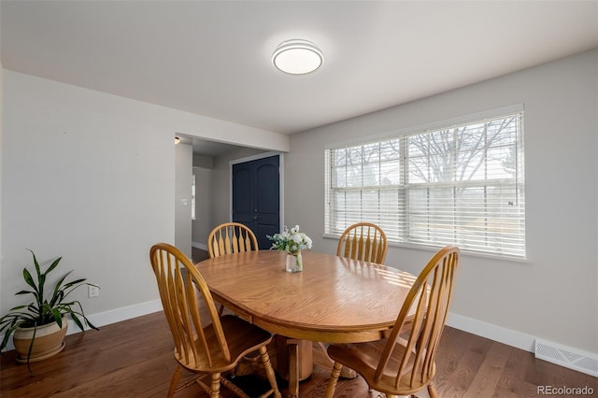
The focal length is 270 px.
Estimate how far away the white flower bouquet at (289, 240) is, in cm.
182.4
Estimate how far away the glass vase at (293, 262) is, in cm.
185.4
